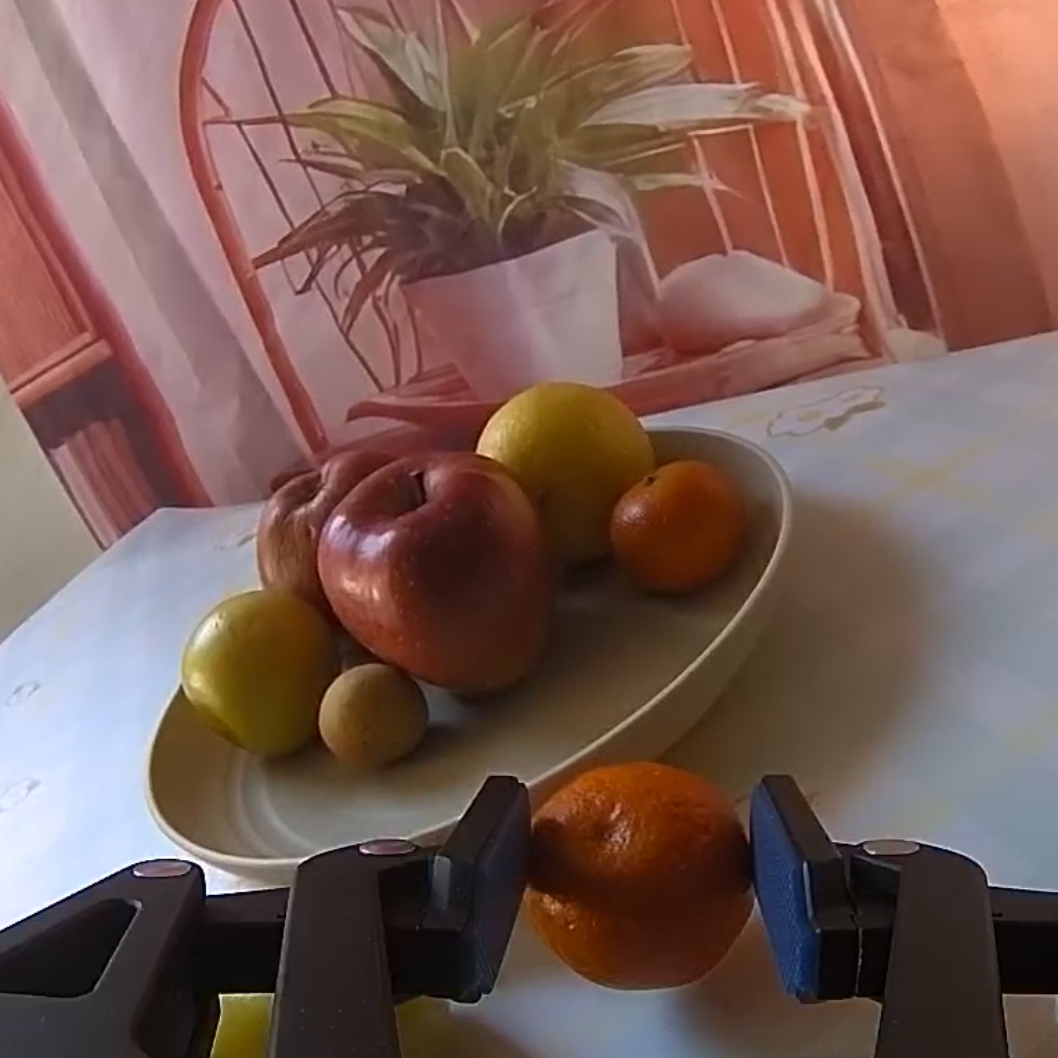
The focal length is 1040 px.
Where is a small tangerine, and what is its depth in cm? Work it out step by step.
Position in the image: (676, 523)
Endpoints: (624, 573), (737, 486)
Apparent size = sqrt((737 - 624)**2 + (573 - 486)**2) = 143 px
Real size ~ 3.8 cm
Distance = focal length * real size / apparent size = 1040 * 3.8 / 143 = 27.6 cm
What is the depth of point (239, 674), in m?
0.267
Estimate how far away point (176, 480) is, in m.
0.729
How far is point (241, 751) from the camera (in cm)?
28.5
